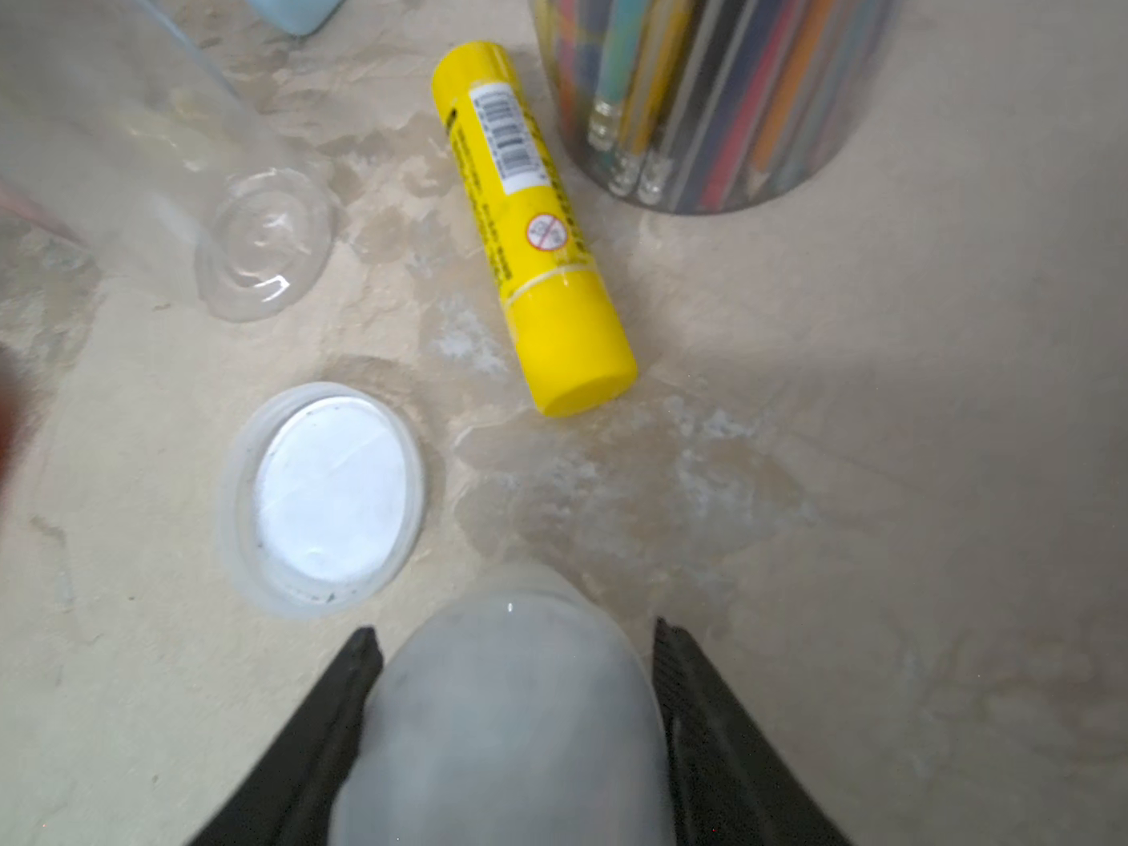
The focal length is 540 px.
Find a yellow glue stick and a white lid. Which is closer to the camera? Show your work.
Yellow glue stick: pixel (563, 323), depth ≈ 12.4 cm
White lid: pixel (323, 487), depth ≈ 14.8 cm
Comparison: 12.4 < 14.8
Closer to the camera: yellow glue stick
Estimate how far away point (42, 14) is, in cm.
9.5
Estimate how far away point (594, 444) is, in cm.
13.6
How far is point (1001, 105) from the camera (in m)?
0.135
